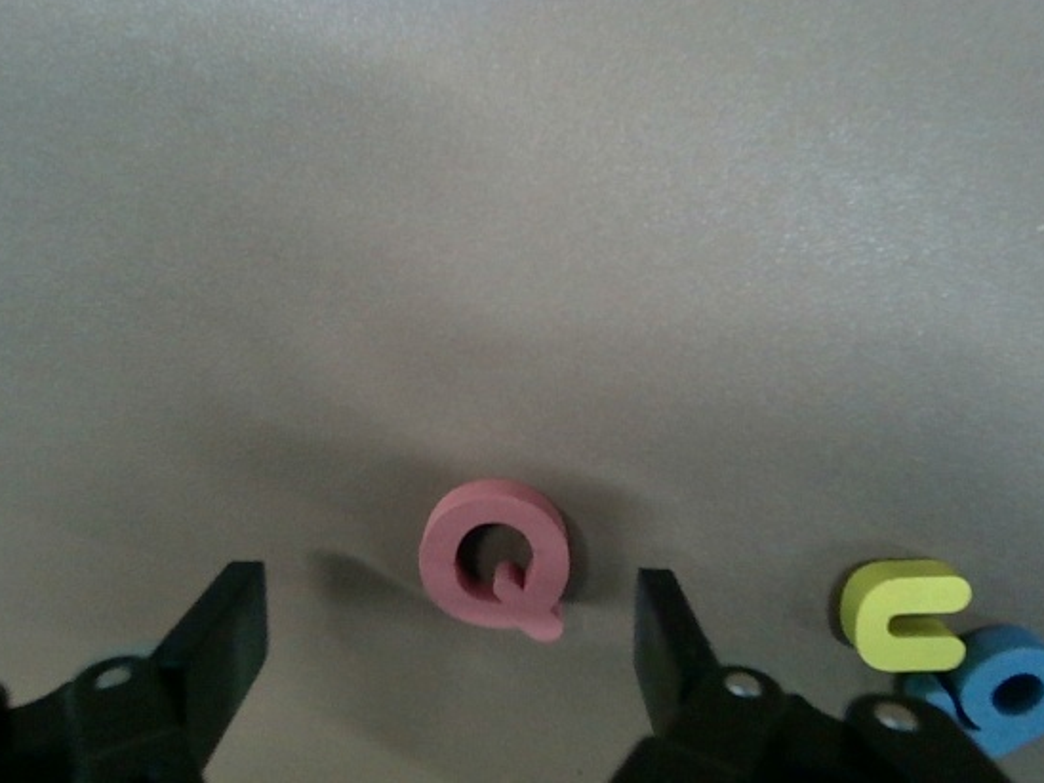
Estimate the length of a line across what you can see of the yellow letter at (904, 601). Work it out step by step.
Physical size: about 2.5 cm
Edge pixels: (904, 561), (904, 673)
Apparent size = 673 - 561 = 112 px
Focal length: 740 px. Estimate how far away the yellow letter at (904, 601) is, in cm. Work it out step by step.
Depth = focal length * physical size / apparent size = 740 * 2.5 / 112 = 16.5 cm
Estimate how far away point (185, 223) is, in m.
0.151
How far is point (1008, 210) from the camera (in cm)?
14.6
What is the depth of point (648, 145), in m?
0.145
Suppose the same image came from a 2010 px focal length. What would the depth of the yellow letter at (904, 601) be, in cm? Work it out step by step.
Depth = focal length * physical size / apparent size = 2010 * 2.5 / 112 = 44.9 cm
